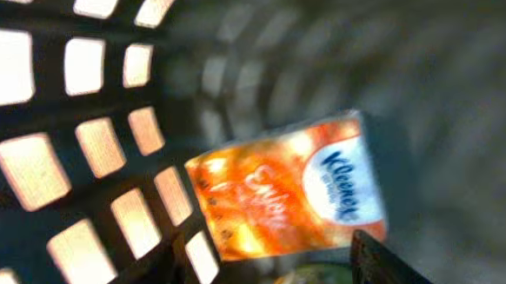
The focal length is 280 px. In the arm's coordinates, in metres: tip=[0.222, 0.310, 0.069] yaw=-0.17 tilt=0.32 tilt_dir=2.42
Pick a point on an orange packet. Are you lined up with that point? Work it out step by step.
Orange packet: at (317, 181)
Spot straight below the gripper: (283, 212)
Offset right in the image ≈ 0.013 m
Offset up in the image ≈ 0.015 m
Image right, in the arm's axes = (cos(yaw), sin(yaw)) = (cos(-0.17), sin(-0.17)) = (0.986, -0.169)
Image up, in the arm's axes = (-sin(yaw), cos(yaw)) = (0.169, 0.986)
Move = offset right × image right + offset up × image up = 0.013 × (0.986, -0.169) + 0.015 × (0.169, 0.986) = (0.015, 0.013) m
Goal = tip + move = (0.222, 0.310) + (0.015, 0.013) = (0.237, 0.323) m
Distance to move = √(0.015² + 0.013²) = 0.01985 m
Lined up (within 0.02 m)? 0.01985 < 0.02, so yes
